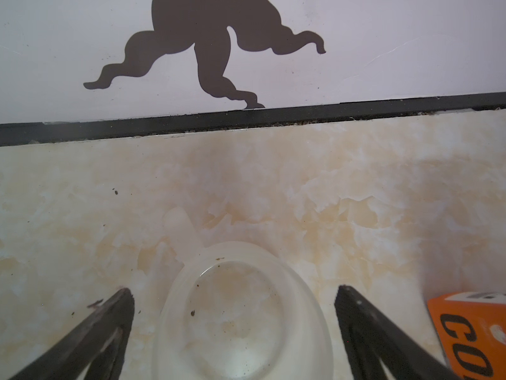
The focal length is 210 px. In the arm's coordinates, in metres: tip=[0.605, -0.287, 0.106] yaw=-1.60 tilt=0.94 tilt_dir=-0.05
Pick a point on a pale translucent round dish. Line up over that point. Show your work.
Pale translucent round dish: pixel (242, 328)
Going straight down, the gripper lands at: (228, 300)
Offset right in the image ~ 0.011 m
Offset up in the image ~ -0.018 m
Image right, in the arm's axes = (cos(yaw), sin(yaw)) = (cos(-1.60), sin(-1.60)) = (-0.029, -1.000)
Image up, in the arm's axes = (-sin(yaw), cos(yaw)) = (1.000, -0.029)
Move = offset right * image right + offset up * image up = 0.011 * (-0.029, -1.000) + (-0.018) * (1.000, -0.029) = (-0.018, -0.010) m
Goal = tip + move = (0.605, -0.287) + (-0.018, -0.010) = (0.587, -0.297) m
Distance to move = sqrt((-0.018)**2 + (-0.010)**2) = 0.021 m
Already lined up (within 0.02 m)? 0.021 >= 0.02, so no
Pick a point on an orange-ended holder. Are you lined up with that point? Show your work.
Orange-ended holder: pixel (485, 336)
Going straight down, the gripper lands at: (228, 300)
Offset right in the image ~ 0.165 m
Offset up in the image ~ -0.021 m
Image right, in the arm's axes = (cos(yaw), sin(yaw)) = (cos(-1.60), sin(-1.60)) = (-0.029, -1.000)
Image up, in the arm's axes = (-sin(yaw), cos(yaw)) = (1.000, -0.029)
Move = offset right * image right + offset up * image up = 0.165 * (-0.029, -1.000) + (-0.021) * (1.000, -0.029) = (-0.026, -0.164) m
Goal = tip + move = (0.605, -0.287) + (-0.026, -0.164) = (0.579, -0.451) m
Distance to move = sqrt((-0.026)**2 + (-0.164)**2) = 0.166 m
Lined up (within 0.02 m)? 0.166 >= 0.02, so no
